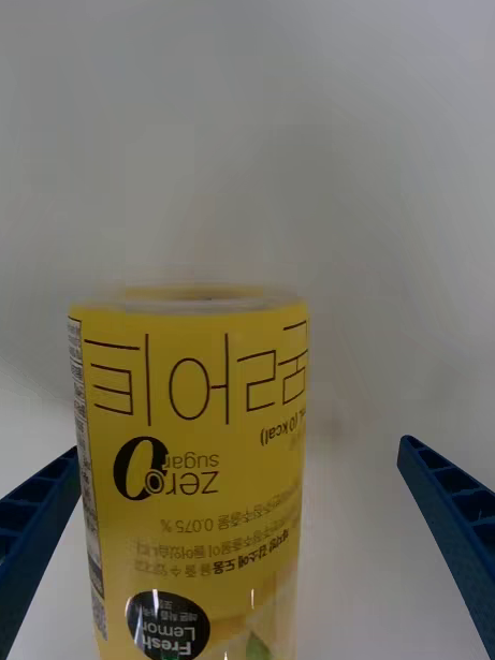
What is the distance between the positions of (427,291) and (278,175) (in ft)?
0.208

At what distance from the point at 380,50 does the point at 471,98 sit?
0.032m

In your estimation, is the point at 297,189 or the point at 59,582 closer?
the point at 297,189

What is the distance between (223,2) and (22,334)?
0.128 metres

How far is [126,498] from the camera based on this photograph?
3.66 inches

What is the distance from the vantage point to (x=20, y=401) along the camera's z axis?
0.157 m

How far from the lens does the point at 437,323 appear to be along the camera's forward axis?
0.146 metres

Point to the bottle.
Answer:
[192, 470]

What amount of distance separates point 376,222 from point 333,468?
0.090 meters

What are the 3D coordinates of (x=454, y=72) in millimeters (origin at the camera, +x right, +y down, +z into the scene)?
(64, -79, 130)

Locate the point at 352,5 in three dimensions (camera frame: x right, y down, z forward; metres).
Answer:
(0.032, -0.098, 0.127)

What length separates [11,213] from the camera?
0.143m

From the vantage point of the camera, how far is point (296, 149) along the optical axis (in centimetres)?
13.6

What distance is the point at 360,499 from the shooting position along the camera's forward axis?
0.526ft

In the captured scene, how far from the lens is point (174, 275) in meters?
0.145

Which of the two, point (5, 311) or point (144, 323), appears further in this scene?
point (5, 311)

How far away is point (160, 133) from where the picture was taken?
136 mm
